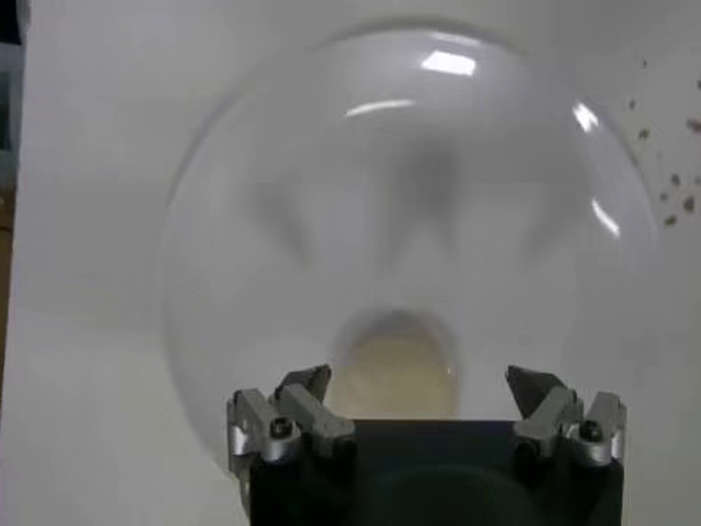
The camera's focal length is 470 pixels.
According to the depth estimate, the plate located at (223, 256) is 30 cm from the camera.
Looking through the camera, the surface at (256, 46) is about 31 cm away.
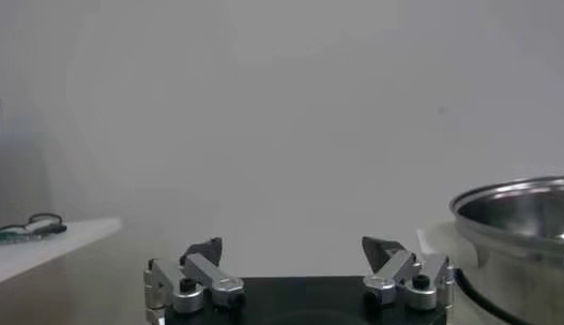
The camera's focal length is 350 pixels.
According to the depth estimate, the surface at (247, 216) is 68 cm from the camera.
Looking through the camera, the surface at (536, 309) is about 25 cm away.
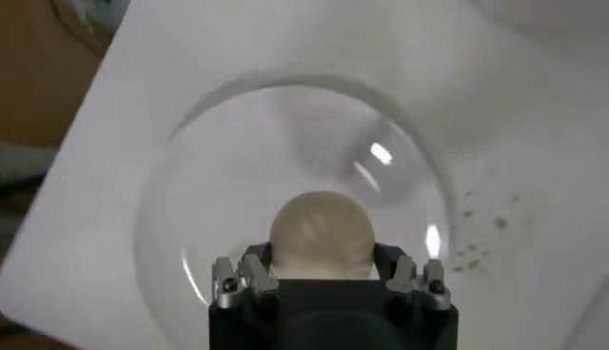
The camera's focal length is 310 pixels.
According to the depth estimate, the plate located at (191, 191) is 32 cm from the camera.
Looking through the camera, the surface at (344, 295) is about 15 cm away.
